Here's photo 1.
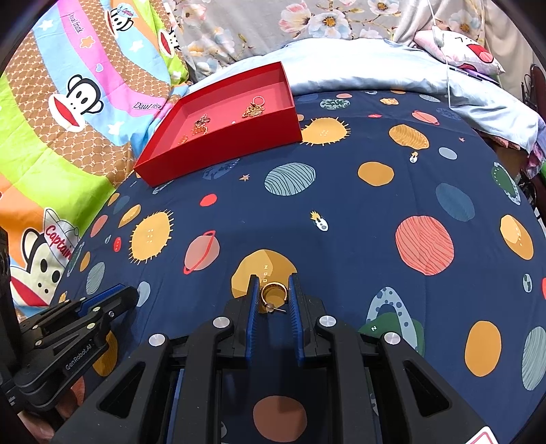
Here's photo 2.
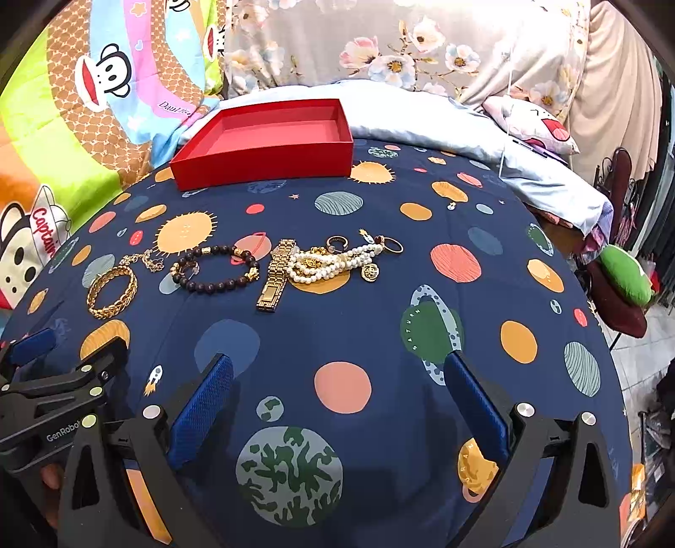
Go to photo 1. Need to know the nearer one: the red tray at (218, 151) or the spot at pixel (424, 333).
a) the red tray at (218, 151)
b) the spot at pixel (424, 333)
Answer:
b
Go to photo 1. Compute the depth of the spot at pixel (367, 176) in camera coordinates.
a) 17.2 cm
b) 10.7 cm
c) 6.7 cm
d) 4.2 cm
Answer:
a
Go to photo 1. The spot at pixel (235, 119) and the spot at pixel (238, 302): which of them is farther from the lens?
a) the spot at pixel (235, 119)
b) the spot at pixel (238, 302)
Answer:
a
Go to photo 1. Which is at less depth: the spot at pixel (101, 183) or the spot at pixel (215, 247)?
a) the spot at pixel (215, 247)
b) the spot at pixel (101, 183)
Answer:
a
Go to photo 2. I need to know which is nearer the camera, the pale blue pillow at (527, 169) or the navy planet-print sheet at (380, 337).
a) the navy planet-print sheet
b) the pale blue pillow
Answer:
a
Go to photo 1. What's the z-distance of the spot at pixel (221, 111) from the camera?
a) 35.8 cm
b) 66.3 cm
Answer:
a
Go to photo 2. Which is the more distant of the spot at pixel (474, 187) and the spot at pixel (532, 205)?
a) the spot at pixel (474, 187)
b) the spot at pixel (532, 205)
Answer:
b
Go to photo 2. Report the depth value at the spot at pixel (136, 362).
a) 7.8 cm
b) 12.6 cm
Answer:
b
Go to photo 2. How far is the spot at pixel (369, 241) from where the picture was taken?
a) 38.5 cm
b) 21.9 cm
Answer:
b
